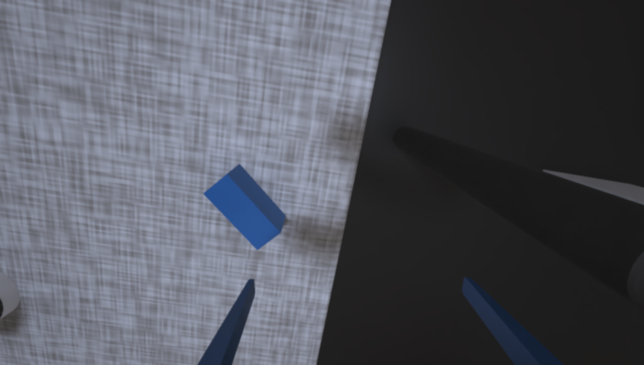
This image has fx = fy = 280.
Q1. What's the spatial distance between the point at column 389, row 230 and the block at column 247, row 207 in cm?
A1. Approx. 105.7 centimetres.

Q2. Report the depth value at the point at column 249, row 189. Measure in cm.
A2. Approx. 22.3 centimetres.

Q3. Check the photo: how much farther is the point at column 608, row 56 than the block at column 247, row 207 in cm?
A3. Approx. 78.8 centimetres.

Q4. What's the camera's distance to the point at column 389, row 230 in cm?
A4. Approx. 119.7 centimetres.

